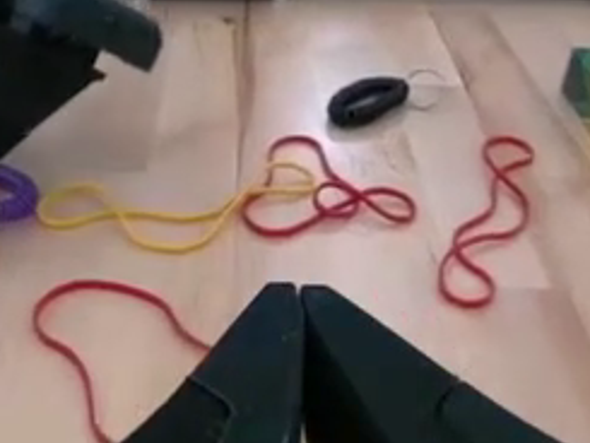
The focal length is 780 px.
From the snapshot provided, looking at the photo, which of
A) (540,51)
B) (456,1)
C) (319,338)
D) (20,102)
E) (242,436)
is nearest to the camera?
(242,436)

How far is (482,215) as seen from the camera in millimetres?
371

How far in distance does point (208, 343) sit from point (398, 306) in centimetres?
7.8

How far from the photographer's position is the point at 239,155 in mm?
409

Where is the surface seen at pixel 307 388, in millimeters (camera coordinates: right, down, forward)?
(1, 19, 89)

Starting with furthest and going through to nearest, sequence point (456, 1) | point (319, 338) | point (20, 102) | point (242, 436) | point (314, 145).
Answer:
point (456, 1)
point (314, 145)
point (20, 102)
point (319, 338)
point (242, 436)

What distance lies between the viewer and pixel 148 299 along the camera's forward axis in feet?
1.03

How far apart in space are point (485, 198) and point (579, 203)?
4.5cm

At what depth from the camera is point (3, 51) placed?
330 millimetres

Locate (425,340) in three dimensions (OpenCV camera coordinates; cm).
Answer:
(4.9, 4.5, 30.5)

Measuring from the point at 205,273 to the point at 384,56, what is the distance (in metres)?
0.25

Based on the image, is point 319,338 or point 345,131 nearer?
point 319,338

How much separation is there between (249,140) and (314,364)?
1.115ft

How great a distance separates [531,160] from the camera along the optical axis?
0.42 meters

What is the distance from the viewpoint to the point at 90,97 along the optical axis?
0.46 meters

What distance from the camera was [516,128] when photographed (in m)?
0.44

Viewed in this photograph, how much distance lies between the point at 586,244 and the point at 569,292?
0.04 m

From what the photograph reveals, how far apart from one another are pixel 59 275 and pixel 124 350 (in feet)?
0.18

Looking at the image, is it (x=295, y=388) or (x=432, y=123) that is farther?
(x=432, y=123)

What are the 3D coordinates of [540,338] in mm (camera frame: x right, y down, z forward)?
(93, 44, 308)

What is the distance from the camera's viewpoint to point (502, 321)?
315 mm

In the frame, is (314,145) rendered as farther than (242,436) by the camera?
Yes

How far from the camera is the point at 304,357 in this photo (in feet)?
0.28
